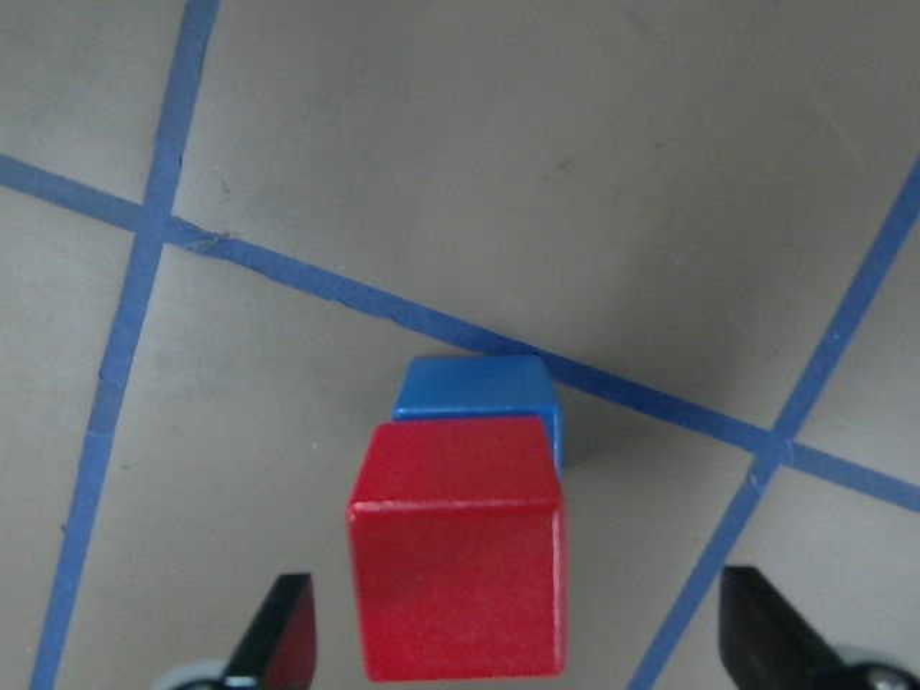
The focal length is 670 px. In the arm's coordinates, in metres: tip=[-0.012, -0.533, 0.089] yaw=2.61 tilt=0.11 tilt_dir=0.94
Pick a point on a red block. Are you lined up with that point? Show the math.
Red block: pixel (454, 506)
Where the gripper would land: (512, 585)
Offset right in the image ≈ -0.013 m
Offset up in the image ≈ 0.022 m
Image right, in the arm's axes = (cos(yaw), sin(yaw)) = (cos(2.61), sin(2.61)) = (-0.862, 0.507)
Image up, in the arm's axes = (-sin(yaw), cos(yaw)) = (-0.507, -0.862)
Move = offset right · image right + offset up · image up = -0.013 · (-0.862, 0.507) + 0.022 · (-0.507, -0.862) = (0.000, -0.026) m
Goal = tip + move = (-0.012, -0.533) + (0.000, -0.026) = (-0.012, -0.559) m
Length of the move = √(0.000² + (-0.026)²) = 0.026 m
Lined up (within 0.02 m)? 0.026 ≥ 0.02, so no
